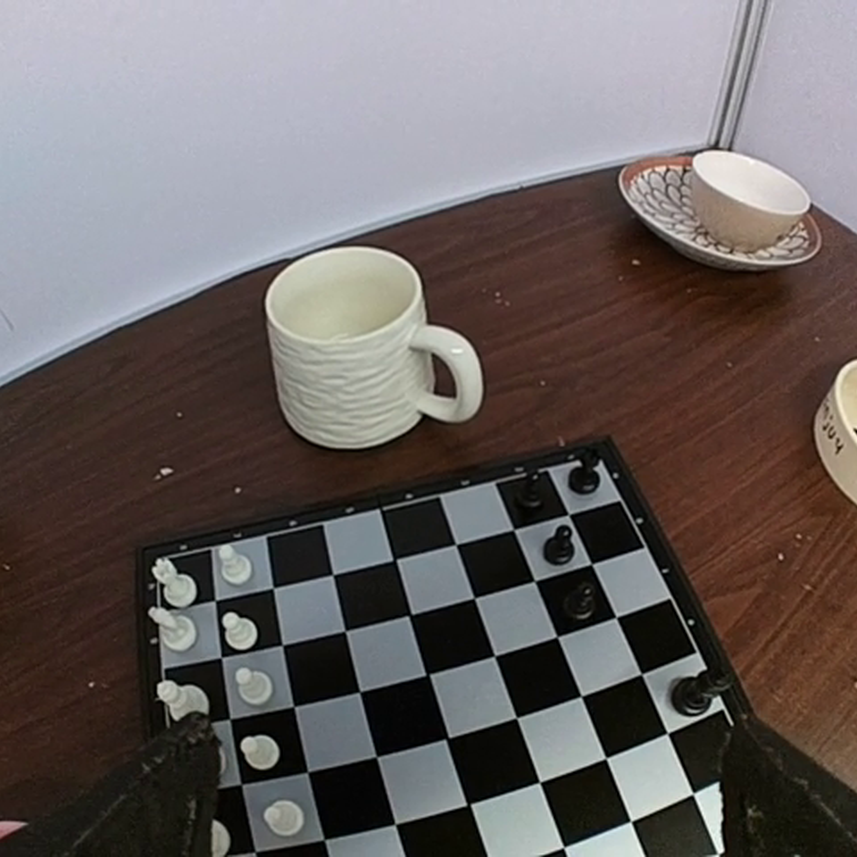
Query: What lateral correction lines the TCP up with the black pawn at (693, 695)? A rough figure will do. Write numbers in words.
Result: right: four inches
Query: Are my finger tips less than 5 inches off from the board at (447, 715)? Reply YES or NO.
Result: NO
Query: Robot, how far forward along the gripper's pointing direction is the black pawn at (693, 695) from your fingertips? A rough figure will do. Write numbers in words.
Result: four inches
